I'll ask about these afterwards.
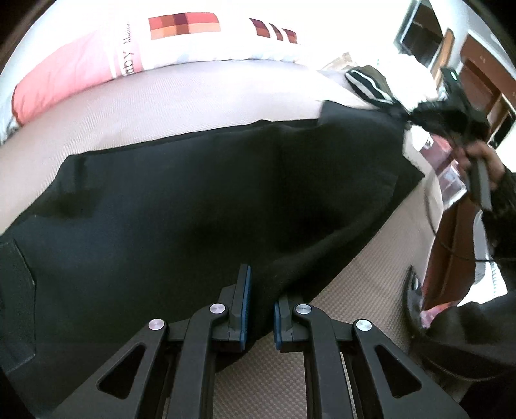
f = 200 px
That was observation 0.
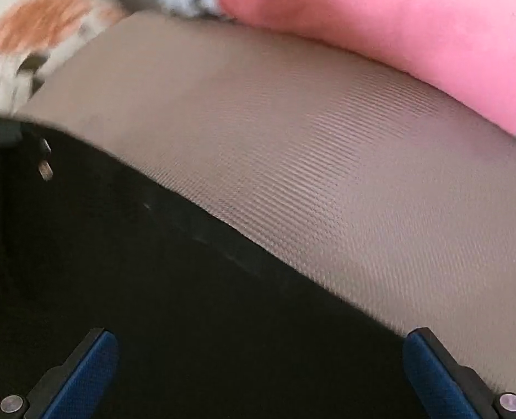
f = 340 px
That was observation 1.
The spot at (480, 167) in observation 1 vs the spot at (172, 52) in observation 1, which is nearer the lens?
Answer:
The spot at (480, 167) in observation 1
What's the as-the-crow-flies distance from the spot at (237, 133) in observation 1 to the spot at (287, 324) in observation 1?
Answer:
134 millimetres
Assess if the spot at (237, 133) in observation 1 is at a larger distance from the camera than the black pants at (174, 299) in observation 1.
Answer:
Yes
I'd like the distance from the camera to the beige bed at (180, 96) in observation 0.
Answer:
259 millimetres
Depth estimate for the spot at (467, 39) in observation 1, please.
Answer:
144 millimetres
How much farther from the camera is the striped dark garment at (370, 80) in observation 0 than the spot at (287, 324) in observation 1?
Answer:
437 millimetres
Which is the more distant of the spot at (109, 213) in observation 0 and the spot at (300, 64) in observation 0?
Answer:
The spot at (300, 64) in observation 0
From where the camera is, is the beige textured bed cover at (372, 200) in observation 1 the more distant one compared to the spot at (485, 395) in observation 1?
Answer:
Yes
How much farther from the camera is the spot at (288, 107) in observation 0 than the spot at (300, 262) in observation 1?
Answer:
130 millimetres
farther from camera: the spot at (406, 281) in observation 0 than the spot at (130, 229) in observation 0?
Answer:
Yes
